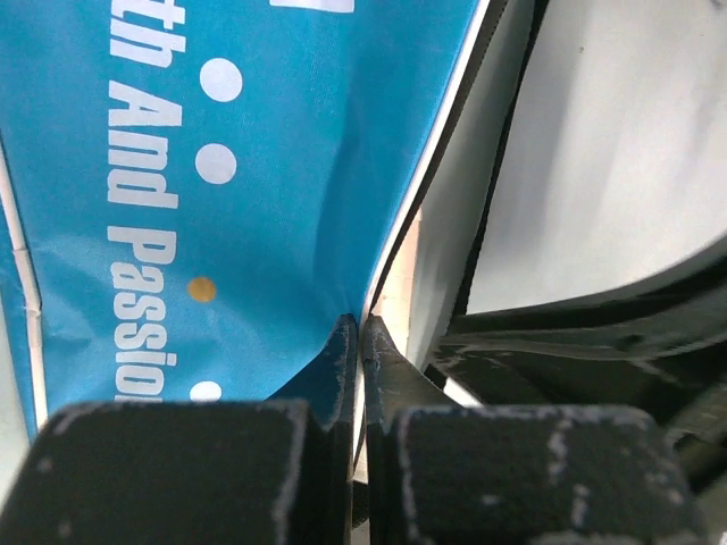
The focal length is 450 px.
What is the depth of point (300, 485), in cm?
3.6
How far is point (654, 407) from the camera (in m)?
0.140
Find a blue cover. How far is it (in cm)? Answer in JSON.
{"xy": [251, 147], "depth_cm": 13.8}
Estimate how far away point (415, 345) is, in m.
0.227
